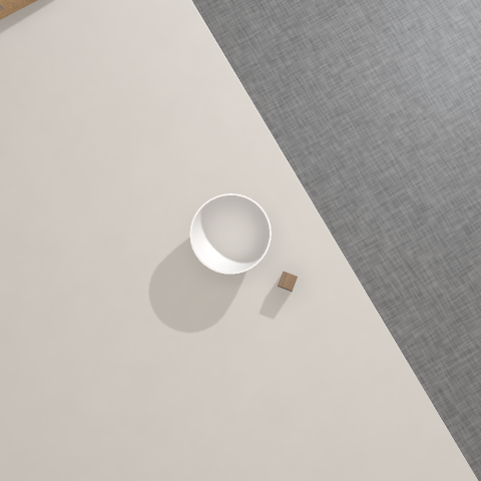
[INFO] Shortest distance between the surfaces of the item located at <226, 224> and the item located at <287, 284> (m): 0.043m
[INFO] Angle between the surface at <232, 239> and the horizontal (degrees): 0 deg
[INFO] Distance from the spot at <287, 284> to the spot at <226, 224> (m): 0.149m
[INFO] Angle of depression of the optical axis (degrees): 82 deg
